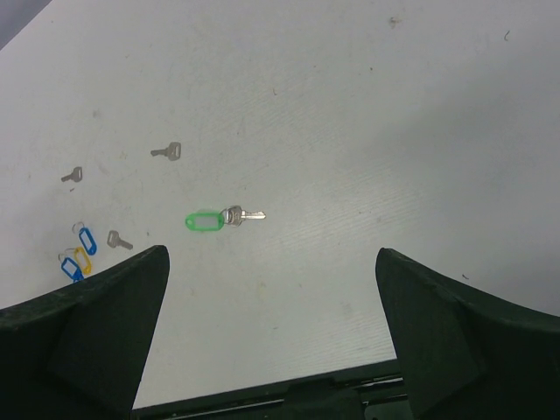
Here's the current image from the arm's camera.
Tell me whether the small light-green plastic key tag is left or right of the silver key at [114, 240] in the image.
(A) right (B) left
A
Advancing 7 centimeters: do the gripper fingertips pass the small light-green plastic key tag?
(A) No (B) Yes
A
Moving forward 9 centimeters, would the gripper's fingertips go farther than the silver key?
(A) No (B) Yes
A
